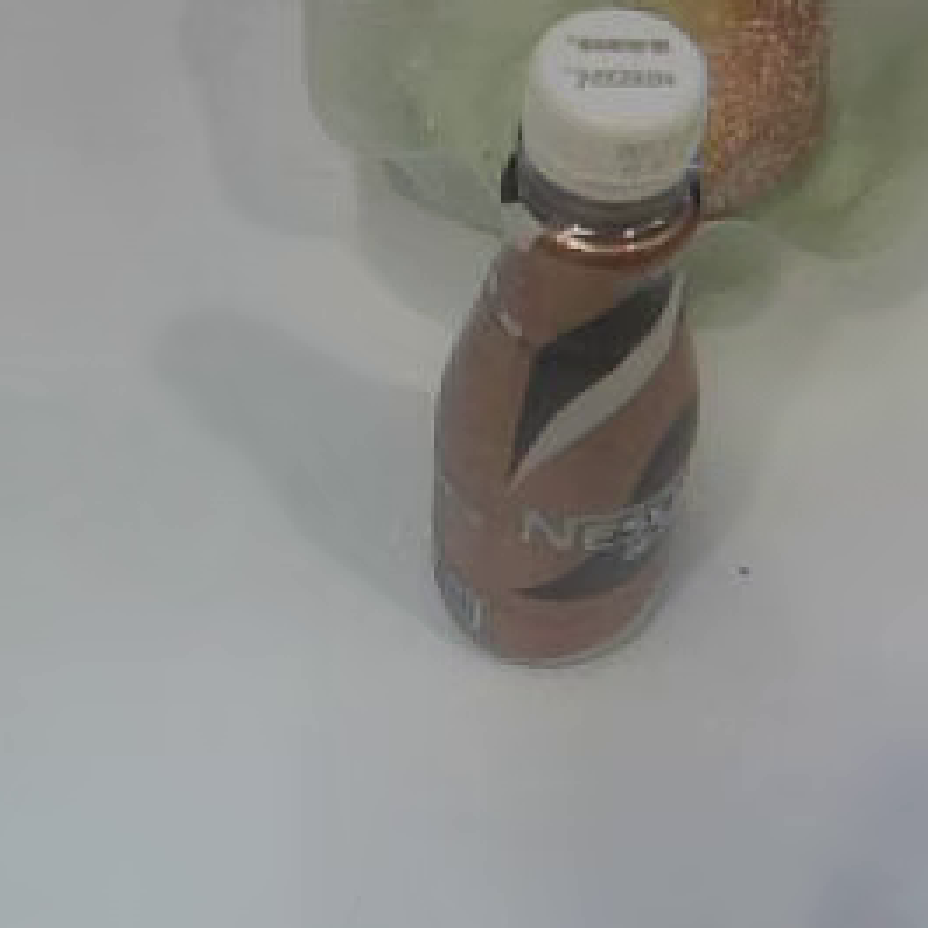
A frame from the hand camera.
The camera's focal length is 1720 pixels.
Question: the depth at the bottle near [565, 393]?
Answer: 13.5 inches

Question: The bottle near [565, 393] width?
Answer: 1.8 inches

